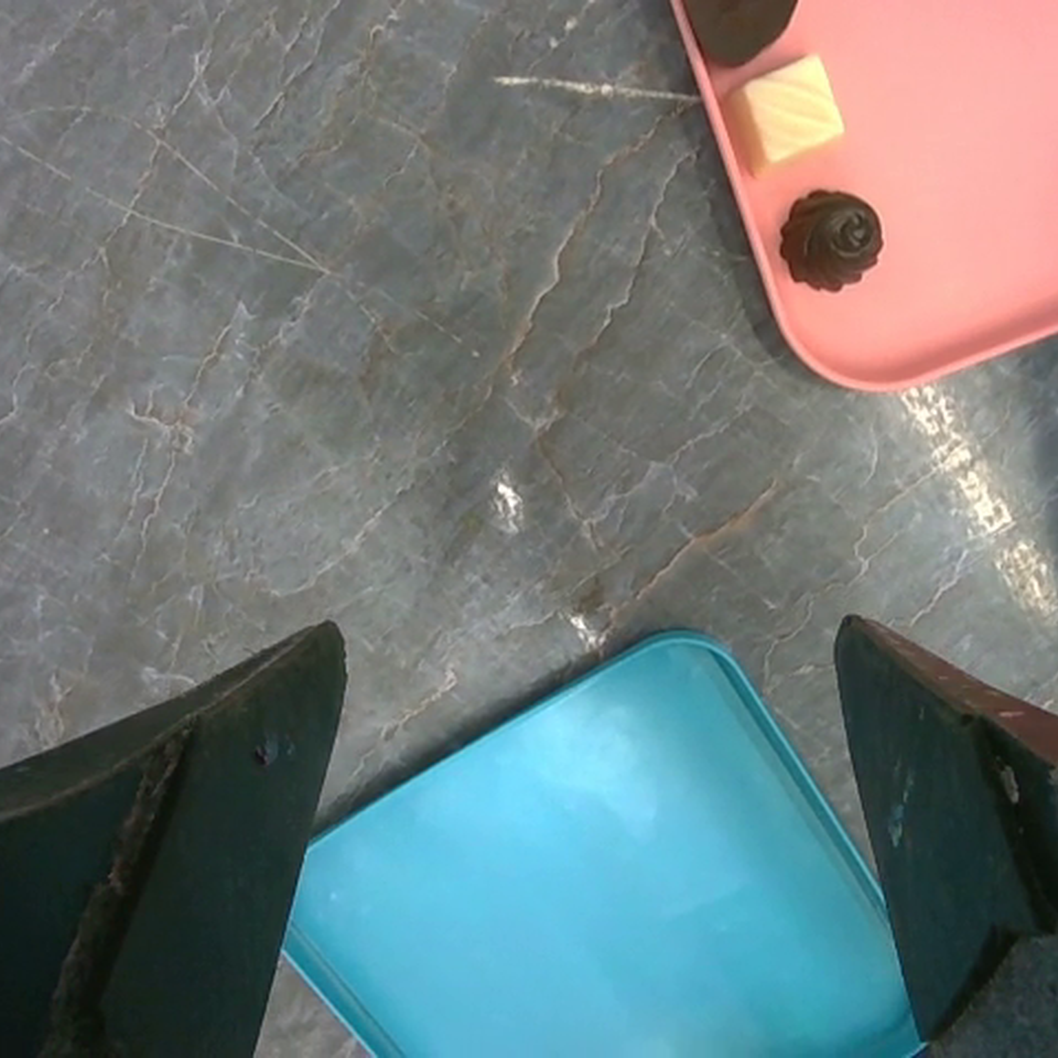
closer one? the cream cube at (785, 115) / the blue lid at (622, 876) The cream cube
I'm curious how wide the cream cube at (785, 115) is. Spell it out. One inch
